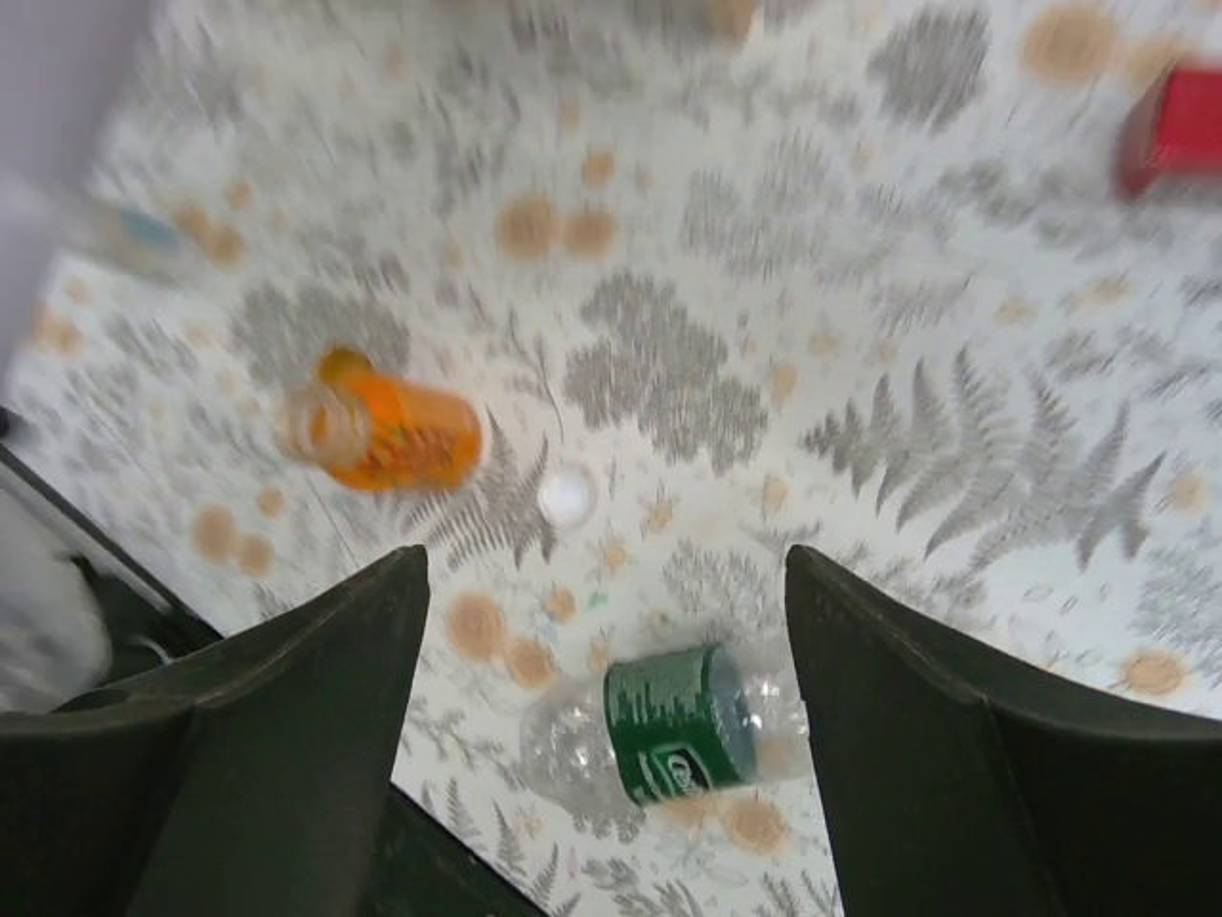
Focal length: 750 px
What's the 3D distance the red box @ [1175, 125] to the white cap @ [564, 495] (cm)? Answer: 32.1 centimeters
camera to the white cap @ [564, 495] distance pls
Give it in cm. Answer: 42.7 centimeters
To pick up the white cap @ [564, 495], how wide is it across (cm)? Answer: 3.4 centimeters
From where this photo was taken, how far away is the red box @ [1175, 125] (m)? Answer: 0.293 meters
